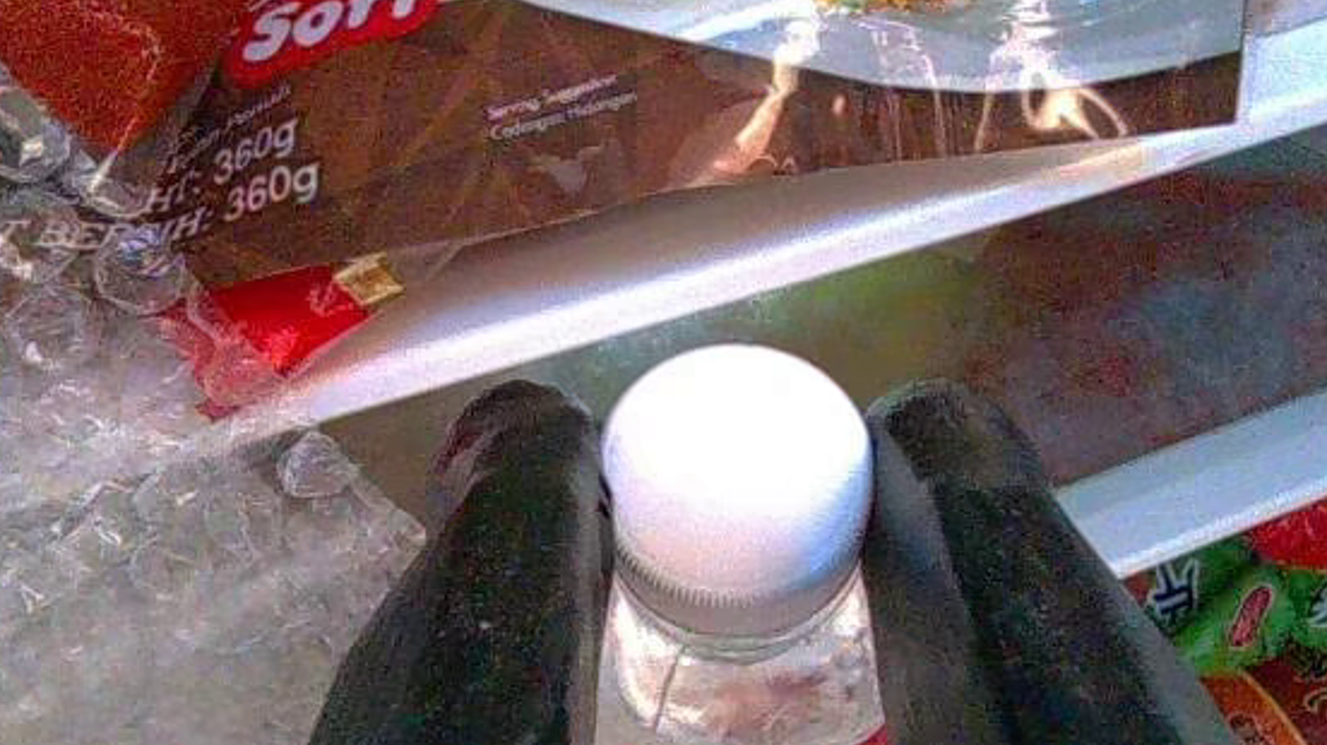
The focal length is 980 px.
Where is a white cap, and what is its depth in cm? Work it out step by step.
Position in the image: (734, 445)
Endpoints: (736, 347), (736, 635)
Apparent span = 635 - 347 = 288 px
Actual span ≈ 2.8 cm
Depth = focal length · actual span / apparent span = 980 · 2.8 / 288 = 9.5 cm
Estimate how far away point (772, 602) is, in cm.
9.2
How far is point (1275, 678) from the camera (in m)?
0.457
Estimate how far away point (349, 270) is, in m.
0.159
